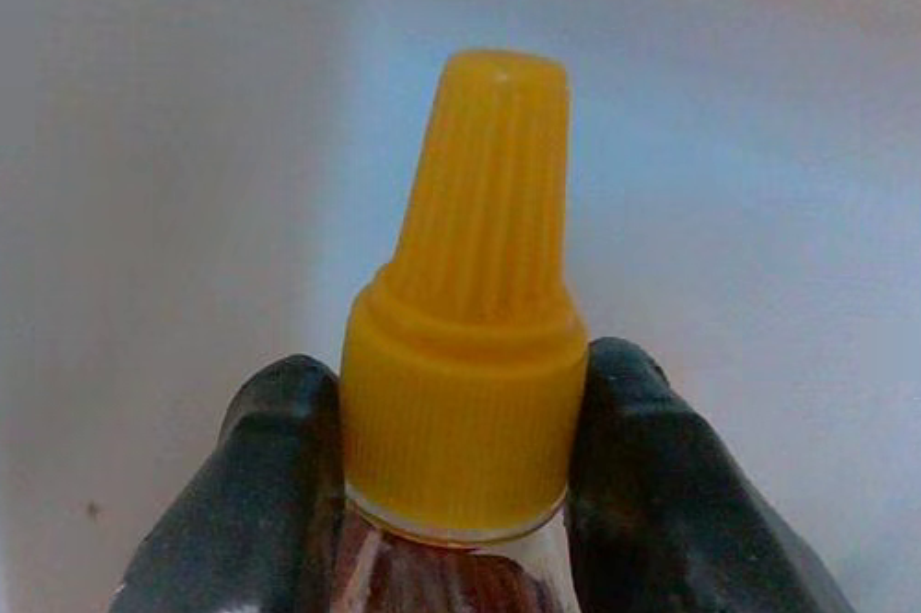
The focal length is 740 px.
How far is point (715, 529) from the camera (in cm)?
6.2
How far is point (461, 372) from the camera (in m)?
0.074
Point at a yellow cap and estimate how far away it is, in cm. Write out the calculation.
Pixel: (465, 346)
Opposite edges: (435, 537), (515, 54)
Size in the image = √((515 - 435)² + (537 - 54)²) = 490 px
True size ≈ 5.1 cm
Depth = focal length × true size / size in the image = 740 × 5.1 / 490 = 7.7 cm
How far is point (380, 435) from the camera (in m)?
0.081
